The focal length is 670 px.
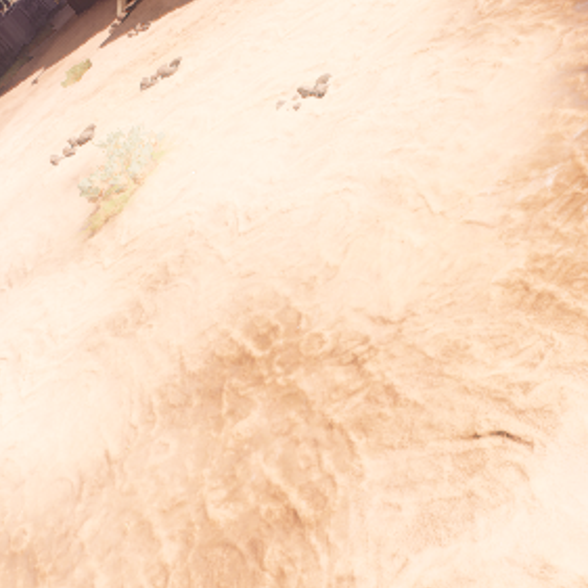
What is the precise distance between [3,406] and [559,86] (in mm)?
4079

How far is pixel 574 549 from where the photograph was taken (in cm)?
205

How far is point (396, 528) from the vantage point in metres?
2.42

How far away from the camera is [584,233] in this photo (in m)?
2.79

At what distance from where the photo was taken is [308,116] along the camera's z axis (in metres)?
4.98

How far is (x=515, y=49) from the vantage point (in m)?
4.05

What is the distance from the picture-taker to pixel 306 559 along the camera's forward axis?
2529 millimetres

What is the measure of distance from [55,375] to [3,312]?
1.79 meters

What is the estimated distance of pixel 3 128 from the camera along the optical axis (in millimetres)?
12102

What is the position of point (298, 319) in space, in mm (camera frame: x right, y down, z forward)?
(8, 131, 3437)

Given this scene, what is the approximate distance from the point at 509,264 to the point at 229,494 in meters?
1.57

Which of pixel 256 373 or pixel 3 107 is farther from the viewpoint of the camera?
pixel 3 107

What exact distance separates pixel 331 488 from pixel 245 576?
487mm

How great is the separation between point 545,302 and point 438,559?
106cm

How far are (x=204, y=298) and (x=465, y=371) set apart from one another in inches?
74.4

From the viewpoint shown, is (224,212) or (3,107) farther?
(3,107)

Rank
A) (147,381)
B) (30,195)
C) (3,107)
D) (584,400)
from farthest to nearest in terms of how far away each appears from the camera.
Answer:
(3,107)
(30,195)
(147,381)
(584,400)

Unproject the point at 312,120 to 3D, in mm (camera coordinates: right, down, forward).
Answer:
(115, -1246, 4884)

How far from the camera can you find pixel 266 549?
104 inches

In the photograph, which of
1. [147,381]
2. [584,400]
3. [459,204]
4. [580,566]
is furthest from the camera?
[147,381]

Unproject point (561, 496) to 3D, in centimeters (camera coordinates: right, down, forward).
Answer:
(83, 64, 217)

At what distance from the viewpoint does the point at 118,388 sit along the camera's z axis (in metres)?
4.02

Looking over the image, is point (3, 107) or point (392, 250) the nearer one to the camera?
point (392, 250)
